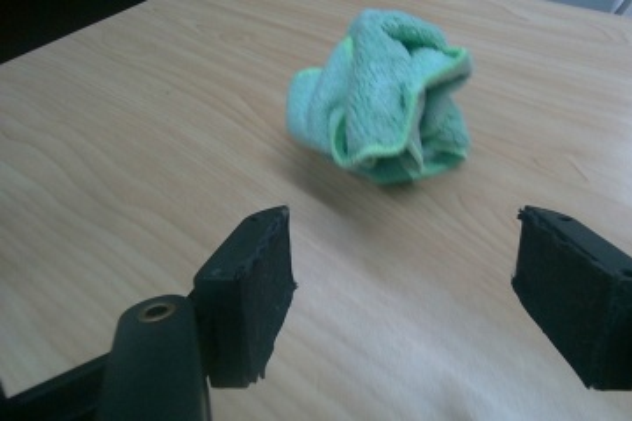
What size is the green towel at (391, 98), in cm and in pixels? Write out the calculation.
True size ≈ 8.6 cm
Edge pixels: (327, 66), (467, 136)
Apparent size = √((467 - 327)² + (136 - 66)²) = 157 px
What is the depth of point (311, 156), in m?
0.244
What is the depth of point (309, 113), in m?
0.205
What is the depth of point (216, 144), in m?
0.258
